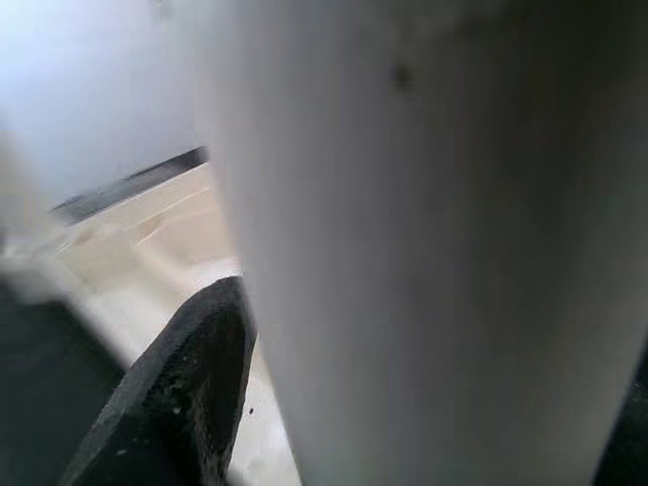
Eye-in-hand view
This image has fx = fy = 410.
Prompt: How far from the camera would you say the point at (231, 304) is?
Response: 83 millimeters

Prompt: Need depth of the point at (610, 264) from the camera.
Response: 50 millimeters

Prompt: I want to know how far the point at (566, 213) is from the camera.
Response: 50 millimeters

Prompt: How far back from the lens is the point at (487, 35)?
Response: 48 millimeters

